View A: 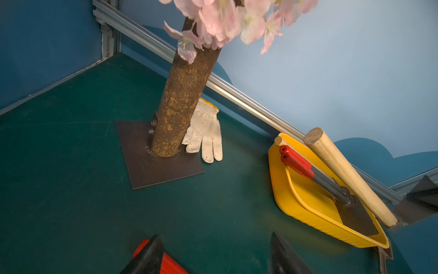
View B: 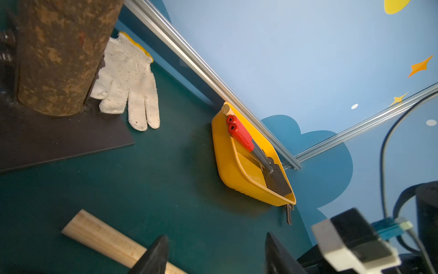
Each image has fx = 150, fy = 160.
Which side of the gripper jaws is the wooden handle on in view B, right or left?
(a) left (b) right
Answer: a
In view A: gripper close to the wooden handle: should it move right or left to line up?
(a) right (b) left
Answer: a
